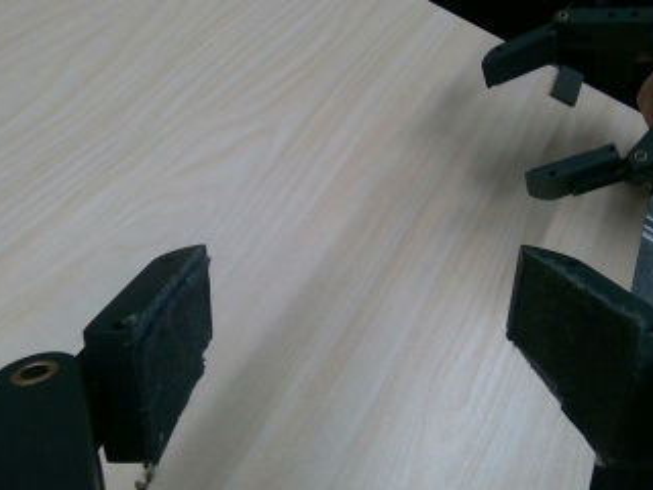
Report the depth value at pixel (x=384, y=62).
Answer: ~13.3 inches
distance from camera to pixel (x=474, y=107)?
Answer: ~13.0 inches
What depth does the camera see pixel (x=421, y=158) at?
Answer: ~11.5 inches
What is the direct line distance between pixel (x=366, y=360) and pixel (x=474, y=107)?
Answer: ~8.5 inches
the depth at pixel (x=472, y=256)?
Answer: ~10.1 inches
